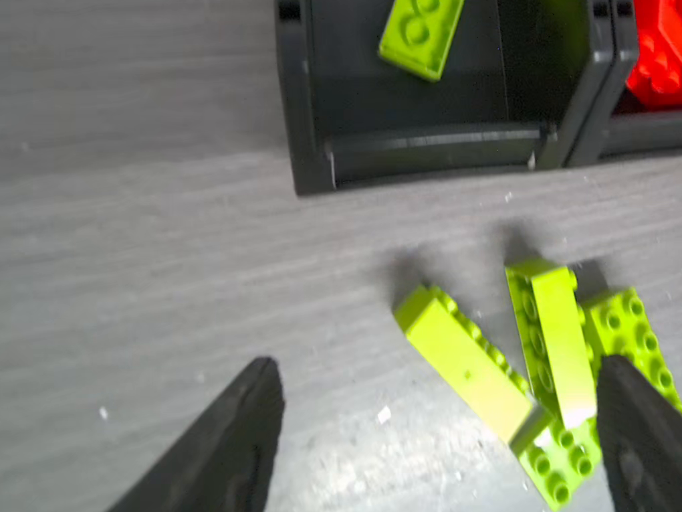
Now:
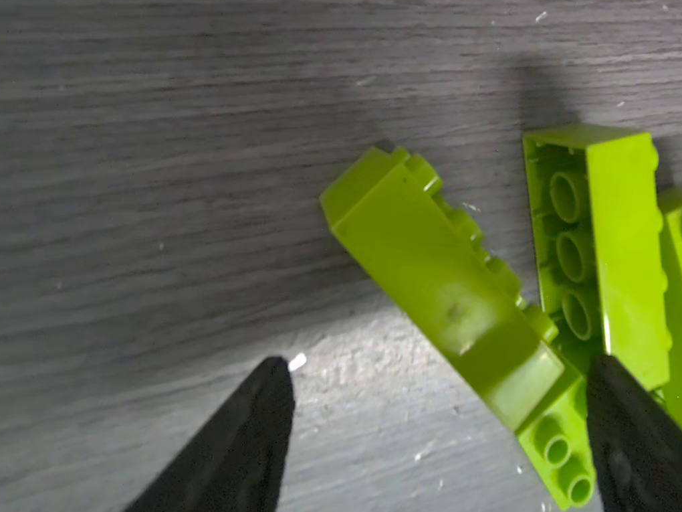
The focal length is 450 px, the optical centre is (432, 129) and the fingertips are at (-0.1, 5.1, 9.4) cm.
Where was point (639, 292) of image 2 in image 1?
[571, 362]
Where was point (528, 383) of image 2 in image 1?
[520, 420]
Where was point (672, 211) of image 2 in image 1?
[593, 308]
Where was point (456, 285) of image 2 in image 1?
[468, 359]
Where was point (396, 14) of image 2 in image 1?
[428, 210]
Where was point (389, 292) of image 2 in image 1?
[433, 365]
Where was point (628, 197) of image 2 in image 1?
[558, 305]
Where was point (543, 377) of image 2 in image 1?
[530, 416]
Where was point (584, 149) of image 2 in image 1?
[530, 279]
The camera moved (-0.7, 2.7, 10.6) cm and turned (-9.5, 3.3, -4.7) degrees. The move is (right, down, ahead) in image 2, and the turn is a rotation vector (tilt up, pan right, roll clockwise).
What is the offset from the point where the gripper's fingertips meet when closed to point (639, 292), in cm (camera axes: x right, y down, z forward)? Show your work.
Match in image 1: (571, 362)
Lens distortion: small
Without the rotation = (571, 362) rotated by (9.5, -3.3, 4.7) degrees = (520, 280)
Parallax in x = 520 - 639 = -119 px
Pixels from centre = 520 - 432 = 88 px
Depth = (focal length * move right - pixels from centre * move ahead) / parallax = (450 * (-0.7) - 88 * 10.6) / (-119) = (-315 - 932.8) / (-119) = -1247.8 / (-119) = 10.5 cm
Right of the camera: about 4.8 cm
Down from the camera: about 3.6 cm
From the fingertips = (right, down, depth) - fingertips = (4.8, 3.6, 10.5) - (-0.1, 5.1, 9.4) = (4.9, -1.5, 1.1) cm
Would the fingertips close on that exact spot? no
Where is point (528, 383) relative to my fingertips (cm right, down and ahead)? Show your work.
Match in image 1: (520, 420)
Lens distortion: small, but non-square pixels can throw off triangulation
Depth: about 10.6 cm
Right of the camera: about 2.3 cm
Down from the camera: about 5.6 cm
From the fingertips = (right, down, depth) - fingertips = (2.3, 5.6, 10.6) - (-0.1, 5.1, 9.4) = (2.4, 0.5, 1.2) cm
Would the fingertips close on that exact spot? maybe
